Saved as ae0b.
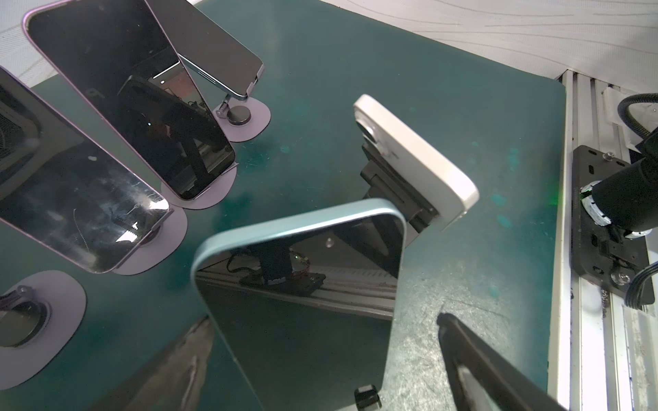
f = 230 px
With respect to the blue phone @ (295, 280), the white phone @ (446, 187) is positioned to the right in the frame.
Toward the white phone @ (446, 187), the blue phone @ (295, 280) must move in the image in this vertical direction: up.
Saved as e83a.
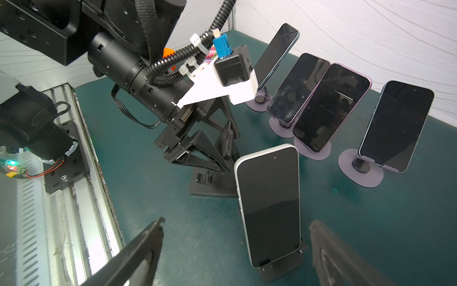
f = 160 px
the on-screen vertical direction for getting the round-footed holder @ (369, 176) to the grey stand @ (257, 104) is up
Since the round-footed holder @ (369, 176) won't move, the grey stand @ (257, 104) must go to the right in the image to meet it.
